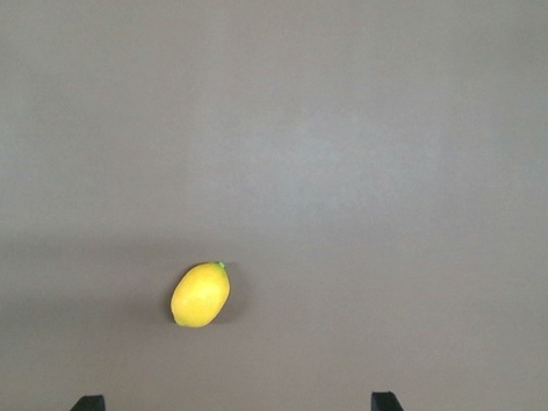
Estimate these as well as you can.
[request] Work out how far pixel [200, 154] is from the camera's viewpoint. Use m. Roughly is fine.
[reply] 0.59
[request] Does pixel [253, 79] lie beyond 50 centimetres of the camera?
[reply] Yes.
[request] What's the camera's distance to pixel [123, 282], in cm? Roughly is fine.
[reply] 59
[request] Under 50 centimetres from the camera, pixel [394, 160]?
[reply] No.
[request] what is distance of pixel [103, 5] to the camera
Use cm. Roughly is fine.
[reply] 58
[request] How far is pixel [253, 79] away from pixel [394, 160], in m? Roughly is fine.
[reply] 0.21
